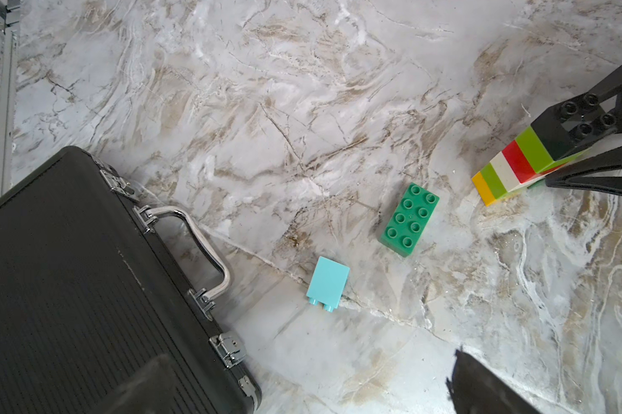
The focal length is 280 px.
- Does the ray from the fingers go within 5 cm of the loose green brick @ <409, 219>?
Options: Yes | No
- No
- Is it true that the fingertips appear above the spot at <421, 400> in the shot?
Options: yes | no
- yes
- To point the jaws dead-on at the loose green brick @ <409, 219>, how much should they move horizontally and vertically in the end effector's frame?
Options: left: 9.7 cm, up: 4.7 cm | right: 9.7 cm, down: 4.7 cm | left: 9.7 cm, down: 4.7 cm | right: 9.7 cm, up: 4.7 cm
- right: 9.7 cm, down: 4.7 cm
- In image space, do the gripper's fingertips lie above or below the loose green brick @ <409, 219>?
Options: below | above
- below
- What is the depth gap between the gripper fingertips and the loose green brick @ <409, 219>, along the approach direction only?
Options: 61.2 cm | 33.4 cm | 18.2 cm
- 18.2 cm
